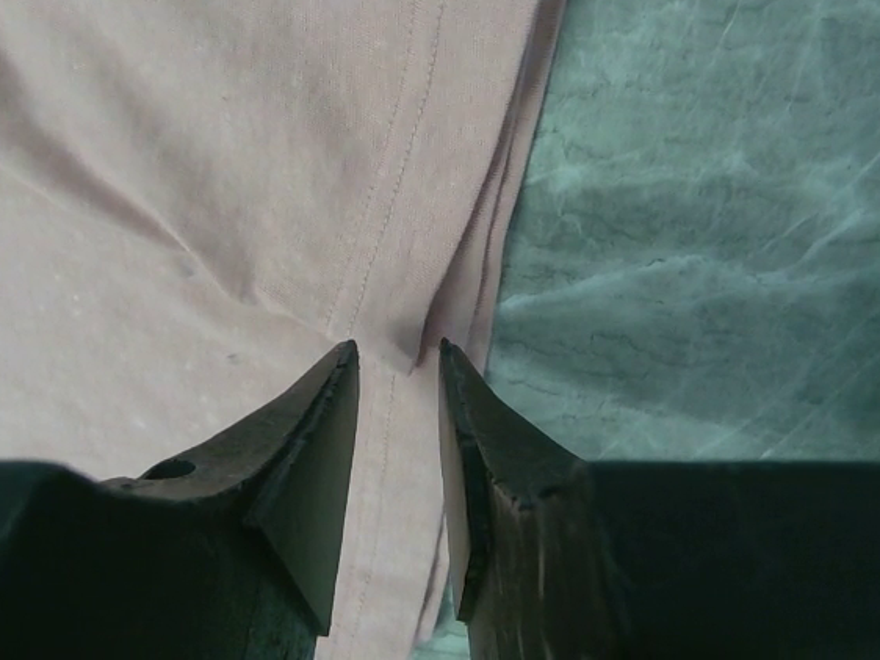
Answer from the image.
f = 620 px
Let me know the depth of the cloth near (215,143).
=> ~16 cm.
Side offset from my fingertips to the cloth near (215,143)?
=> 5 cm to the left.
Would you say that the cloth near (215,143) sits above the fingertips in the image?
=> Yes.
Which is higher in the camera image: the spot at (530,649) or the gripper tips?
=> The gripper tips.
